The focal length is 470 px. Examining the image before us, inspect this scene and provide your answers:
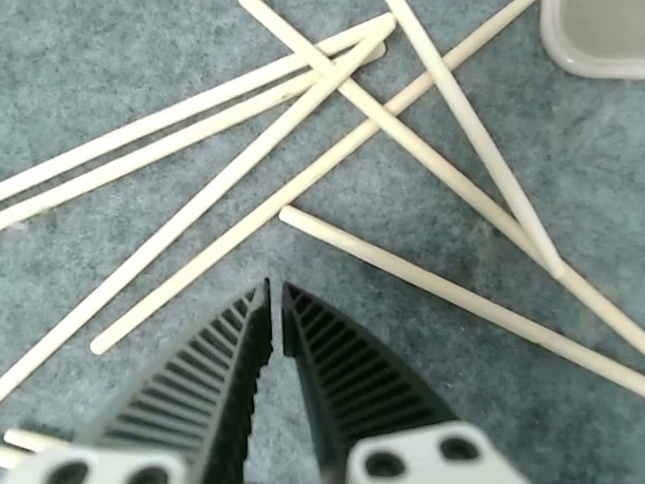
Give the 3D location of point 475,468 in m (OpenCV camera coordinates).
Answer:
(0.022, 0.033, 0.070)

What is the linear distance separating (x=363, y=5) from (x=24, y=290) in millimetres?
155

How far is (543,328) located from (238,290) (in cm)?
9.9

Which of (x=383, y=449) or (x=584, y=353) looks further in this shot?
(x=584, y=353)

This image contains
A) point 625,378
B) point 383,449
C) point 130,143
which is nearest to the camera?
point 383,449

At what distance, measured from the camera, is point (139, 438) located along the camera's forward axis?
0.080 metres

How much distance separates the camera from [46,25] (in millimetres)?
176

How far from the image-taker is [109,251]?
0.165 m

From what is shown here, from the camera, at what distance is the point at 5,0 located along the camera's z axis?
179 mm

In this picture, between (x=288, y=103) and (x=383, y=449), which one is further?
(x=288, y=103)

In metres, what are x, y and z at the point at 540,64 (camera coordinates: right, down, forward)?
(0.075, -0.061, 0.164)

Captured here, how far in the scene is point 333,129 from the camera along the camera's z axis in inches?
6.50

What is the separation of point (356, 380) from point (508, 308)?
3.20 inches

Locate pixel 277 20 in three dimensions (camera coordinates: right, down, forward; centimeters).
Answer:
(-1.6, -7.7, 16.5)

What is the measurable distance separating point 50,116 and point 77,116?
0.40 inches

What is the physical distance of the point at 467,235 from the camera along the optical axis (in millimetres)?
158

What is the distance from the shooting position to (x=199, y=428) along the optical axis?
0.270 ft

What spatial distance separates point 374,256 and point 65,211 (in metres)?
0.109

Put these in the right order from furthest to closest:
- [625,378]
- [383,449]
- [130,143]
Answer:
[130,143] → [625,378] → [383,449]

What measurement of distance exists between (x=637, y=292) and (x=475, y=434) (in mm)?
109

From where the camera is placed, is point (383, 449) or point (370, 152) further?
point (370, 152)

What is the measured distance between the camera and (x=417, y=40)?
16.1cm

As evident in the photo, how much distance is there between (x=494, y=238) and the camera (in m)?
0.157
